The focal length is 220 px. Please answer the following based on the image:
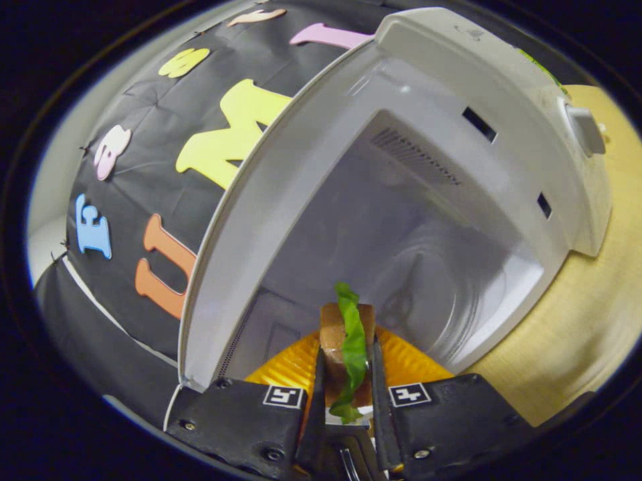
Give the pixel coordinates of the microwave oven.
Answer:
(418, 200)

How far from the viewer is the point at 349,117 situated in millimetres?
65

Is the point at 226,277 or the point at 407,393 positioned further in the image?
the point at 226,277

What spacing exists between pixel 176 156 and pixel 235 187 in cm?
60.1

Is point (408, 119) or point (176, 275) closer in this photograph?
point (408, 119)

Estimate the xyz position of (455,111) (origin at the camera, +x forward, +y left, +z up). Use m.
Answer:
(0.064, -0.057, 0.066)

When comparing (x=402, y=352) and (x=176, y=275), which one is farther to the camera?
(x=176, y=275)

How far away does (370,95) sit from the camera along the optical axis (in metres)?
0.061

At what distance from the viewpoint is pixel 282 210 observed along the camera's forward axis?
0.249 feet

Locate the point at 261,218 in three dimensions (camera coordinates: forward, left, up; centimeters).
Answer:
(7.7, 2.2, 0.9)

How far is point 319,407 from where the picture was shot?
57 millimetres

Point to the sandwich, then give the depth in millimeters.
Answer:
(345,347), 101 millimeters

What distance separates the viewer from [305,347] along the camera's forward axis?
0.357 ft

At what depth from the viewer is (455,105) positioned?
2.46 inches

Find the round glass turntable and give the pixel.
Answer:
(445, 293)

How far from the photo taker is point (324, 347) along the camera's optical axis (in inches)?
4.15

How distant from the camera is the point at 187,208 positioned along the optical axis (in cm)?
48.4

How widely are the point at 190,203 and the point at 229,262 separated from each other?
51.8cm

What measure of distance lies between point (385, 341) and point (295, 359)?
0.181ft
